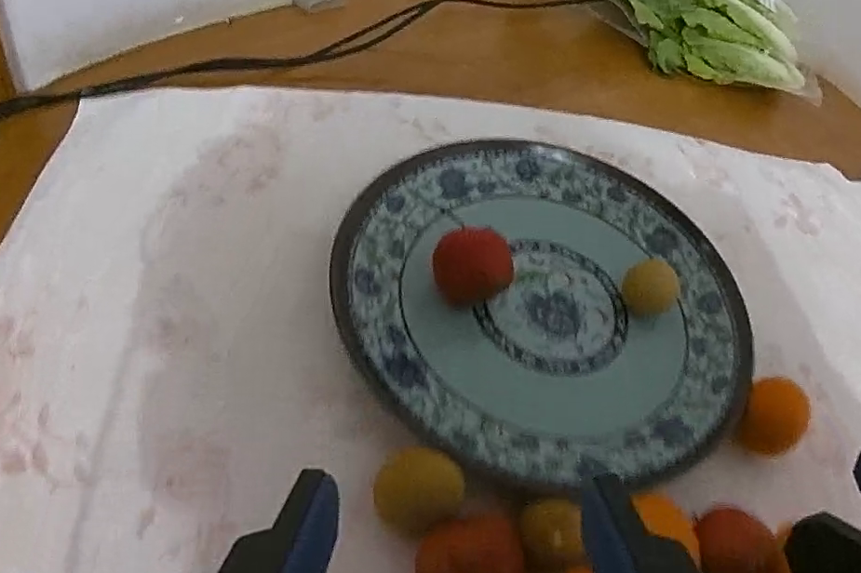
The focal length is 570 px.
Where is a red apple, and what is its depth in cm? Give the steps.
Position in the image: (471, 259)
Endpoints: (435, 279), (509, 250)
Size in pixels = sqrt((509 - 435)^2 + (279 - 250)^2) = 79 px
True size ≈ 2.9 cm
Depth = focal length * true size / size in pixels = 570 * 2.9 / 79 = 20.9 cm
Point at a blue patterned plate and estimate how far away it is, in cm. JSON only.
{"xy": [544, 389], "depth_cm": 20.7}
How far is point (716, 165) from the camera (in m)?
0.323
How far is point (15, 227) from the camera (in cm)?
21.6
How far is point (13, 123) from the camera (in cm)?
26.4
